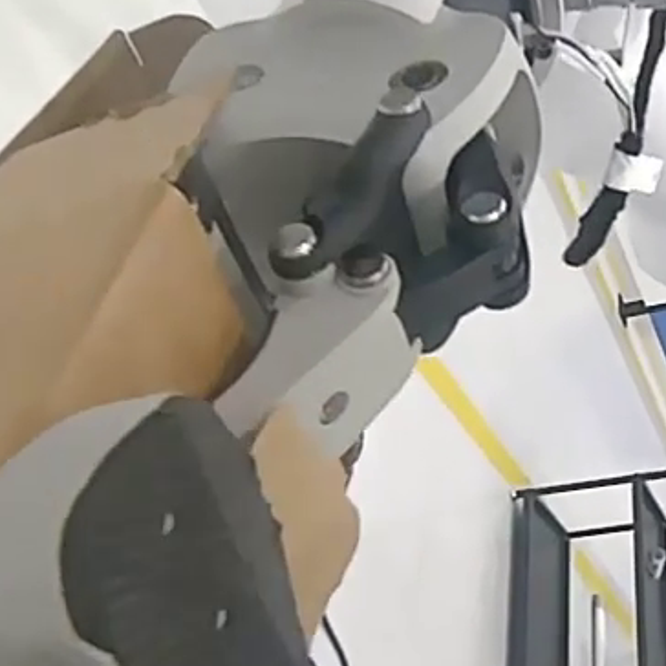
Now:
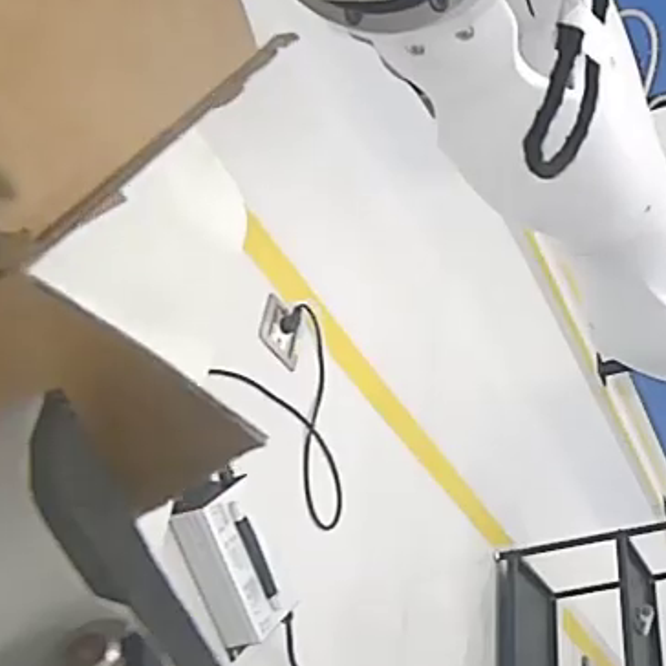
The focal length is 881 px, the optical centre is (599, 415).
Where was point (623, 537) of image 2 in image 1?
[638, 480]
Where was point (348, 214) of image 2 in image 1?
hidden
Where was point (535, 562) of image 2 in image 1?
[550, 502]
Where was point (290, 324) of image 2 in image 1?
hidden
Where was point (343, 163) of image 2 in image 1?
hidden
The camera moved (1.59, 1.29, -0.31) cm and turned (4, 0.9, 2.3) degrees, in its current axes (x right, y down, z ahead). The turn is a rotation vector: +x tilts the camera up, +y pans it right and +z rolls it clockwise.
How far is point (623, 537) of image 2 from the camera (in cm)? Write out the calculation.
Same point in image 1: (638, 480)
Lens distortion: small
Without the rotation = (638, 480) rotated by (-4, -0.9, -2.3) degrees = (628, 541)
Parallax in x = 628 - 623 = 5 px, too small to triangulate
Depth by eye ≈ 262.5 cm
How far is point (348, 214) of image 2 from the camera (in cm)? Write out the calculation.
Same point in image 1: hidden, so can't triangulate
Depth by eye ≈ 221.9 cm
